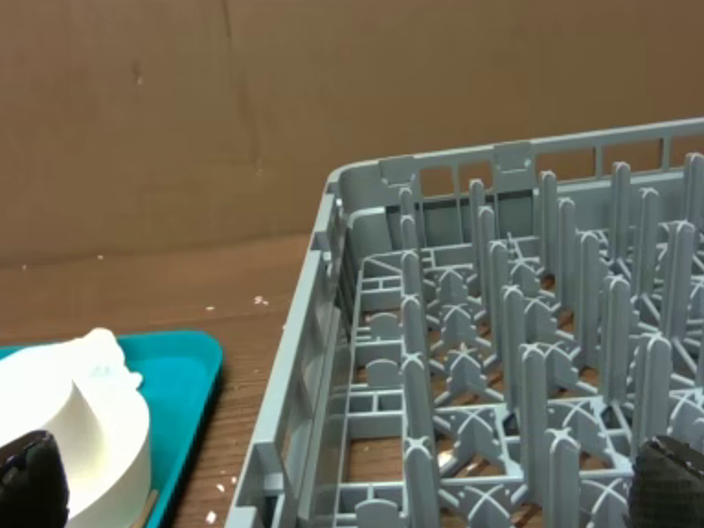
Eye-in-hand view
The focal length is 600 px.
Give me the depth of the spot at (627, 4). Roughly 51.8 cm
Give me the depth of the spot at (557, 241). Roughly 43.2 cm
Give me the depth of the spot at (309, 460). Roughly 26.5 cm
Give me the depth of the spot at (157, 219). Roughly 65.5 cm
Give me the depth of the spot at (289, 271). Roughly 57.6 cm
Give me the depth of the spot at (46, 418). Roughly 28.5 cm
The spot at (488, 56) — depth? Roughly 54.8 cm
